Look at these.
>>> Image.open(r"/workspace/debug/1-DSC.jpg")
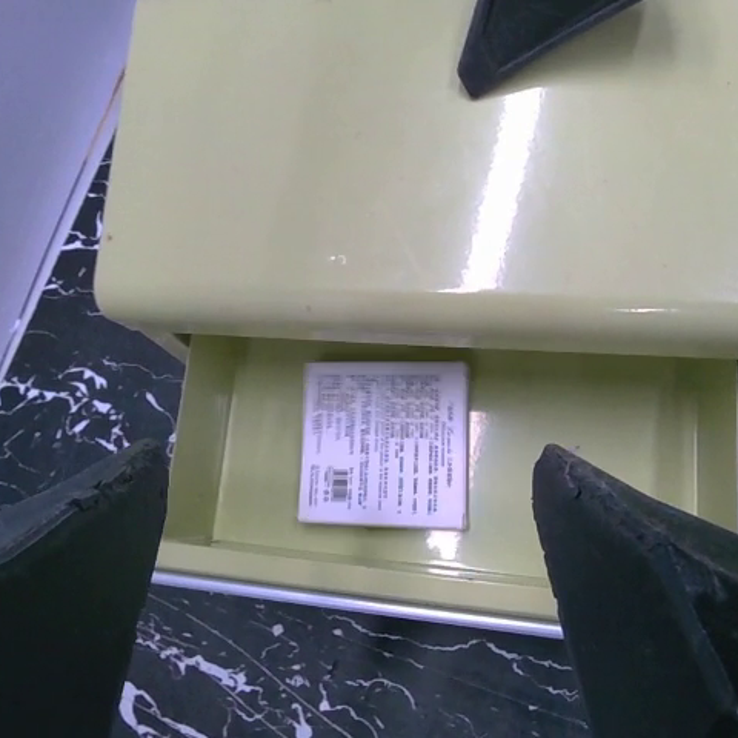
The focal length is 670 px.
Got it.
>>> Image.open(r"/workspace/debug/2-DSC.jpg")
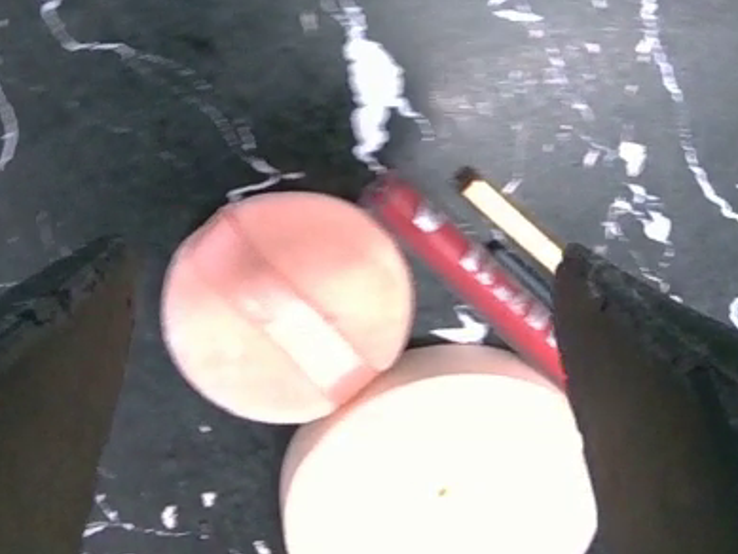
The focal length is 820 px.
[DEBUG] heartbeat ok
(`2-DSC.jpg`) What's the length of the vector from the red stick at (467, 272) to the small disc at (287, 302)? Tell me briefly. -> About 4.3 cm, straight-line.
